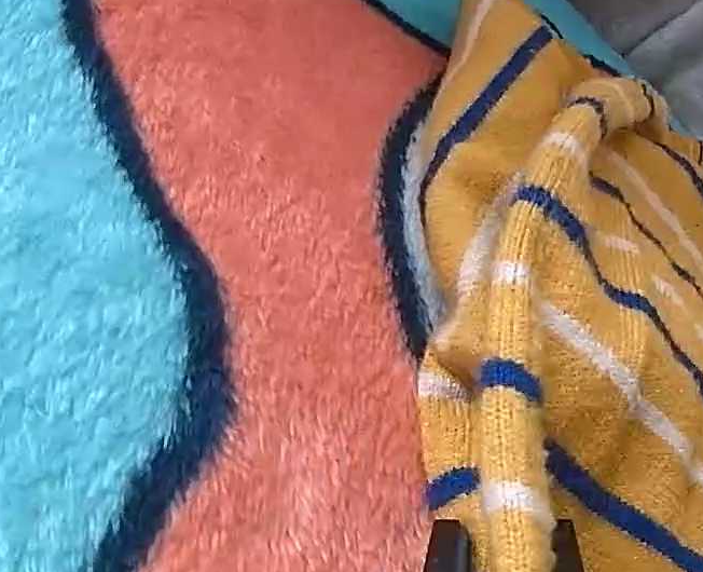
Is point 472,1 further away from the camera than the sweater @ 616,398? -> yes
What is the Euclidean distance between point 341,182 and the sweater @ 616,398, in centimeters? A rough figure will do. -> 8 cm
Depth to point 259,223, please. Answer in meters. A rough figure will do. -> 0.14 m
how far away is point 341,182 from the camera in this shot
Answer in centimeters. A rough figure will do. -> 16 cm
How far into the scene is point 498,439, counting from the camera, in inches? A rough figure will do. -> 4 in
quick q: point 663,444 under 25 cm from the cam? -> yes
